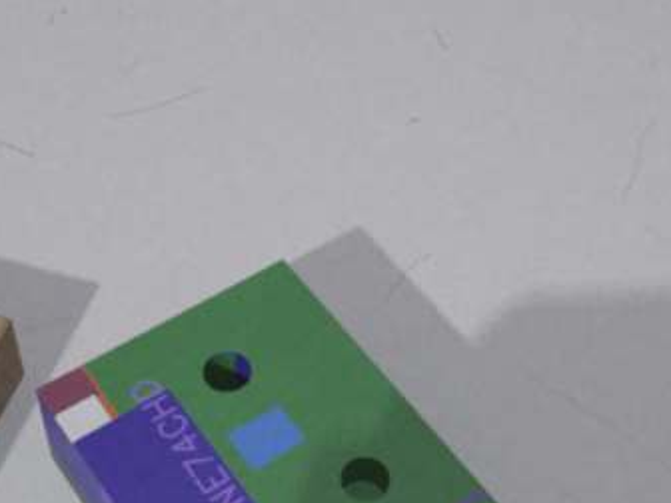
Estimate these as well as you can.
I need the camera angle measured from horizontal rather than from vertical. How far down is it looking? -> 51°
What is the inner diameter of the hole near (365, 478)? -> 0.8 cm
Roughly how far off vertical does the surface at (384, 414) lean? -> 90°
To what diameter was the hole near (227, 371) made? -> 0.9 cm
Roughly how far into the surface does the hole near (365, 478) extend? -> 0.8 cm
